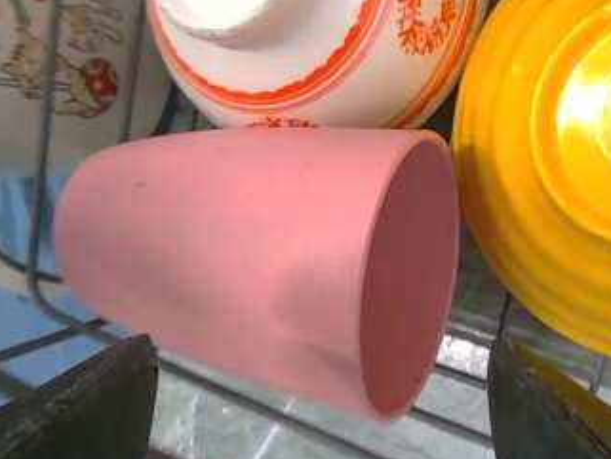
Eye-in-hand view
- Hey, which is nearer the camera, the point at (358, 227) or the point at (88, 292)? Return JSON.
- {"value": "point at (358, 227)"}
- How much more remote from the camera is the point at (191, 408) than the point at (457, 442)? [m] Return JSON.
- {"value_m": 0.062}
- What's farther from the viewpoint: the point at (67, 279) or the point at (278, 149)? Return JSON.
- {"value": "point at (67, 279)"}
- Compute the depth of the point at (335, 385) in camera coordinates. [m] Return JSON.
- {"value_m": 0.177}
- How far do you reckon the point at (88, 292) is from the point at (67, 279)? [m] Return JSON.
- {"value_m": 0.009}
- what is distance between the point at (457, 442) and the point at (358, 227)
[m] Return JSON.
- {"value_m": 0.130}
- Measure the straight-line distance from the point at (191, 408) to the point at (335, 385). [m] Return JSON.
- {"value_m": 0.164}
